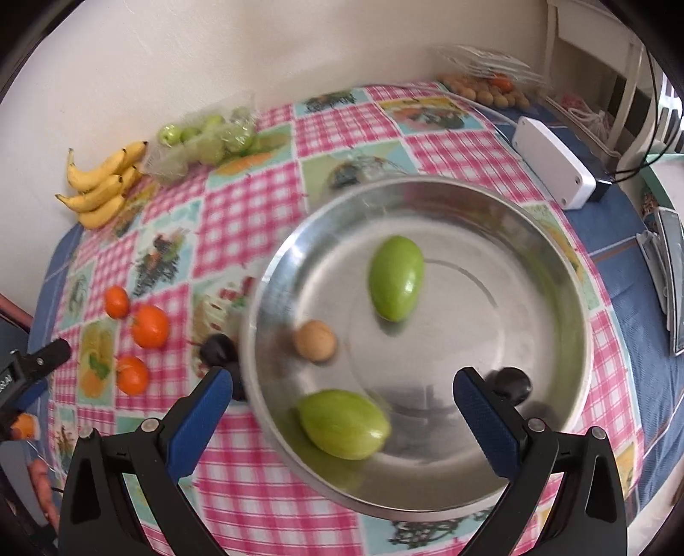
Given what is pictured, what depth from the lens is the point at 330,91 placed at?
0.351 meters

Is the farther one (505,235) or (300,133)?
(300,133)

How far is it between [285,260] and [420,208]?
0.115 m

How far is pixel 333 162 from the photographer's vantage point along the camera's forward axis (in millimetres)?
258

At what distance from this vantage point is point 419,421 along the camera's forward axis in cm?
14.8

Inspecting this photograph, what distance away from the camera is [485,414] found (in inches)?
2.91

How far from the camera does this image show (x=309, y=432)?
0.134 metres

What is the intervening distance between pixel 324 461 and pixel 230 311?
140 mm

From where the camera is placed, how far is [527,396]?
121mm

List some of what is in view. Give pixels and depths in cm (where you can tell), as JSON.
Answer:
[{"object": "white box", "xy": [553, 169]}, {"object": "dark plum", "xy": [513, 385], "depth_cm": 12.6}, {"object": "metal bowl", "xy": [491, 239], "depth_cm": 18.3}, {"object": "small brown fruit", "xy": [314, 341], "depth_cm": 16.2}]

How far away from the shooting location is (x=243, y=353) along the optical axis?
0.500 ft

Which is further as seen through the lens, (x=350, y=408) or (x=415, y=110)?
(x=415, y=110)

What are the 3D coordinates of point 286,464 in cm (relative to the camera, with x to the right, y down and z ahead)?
(-3.0, 9.4, 12.1)

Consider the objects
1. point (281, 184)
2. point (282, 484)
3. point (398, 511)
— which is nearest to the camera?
point (398, 511)

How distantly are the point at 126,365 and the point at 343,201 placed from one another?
237 millimetres

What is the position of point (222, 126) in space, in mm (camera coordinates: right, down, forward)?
(-151, -213, 259)

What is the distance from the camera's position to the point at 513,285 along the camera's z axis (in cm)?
16.9

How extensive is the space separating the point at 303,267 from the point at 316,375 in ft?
0.260
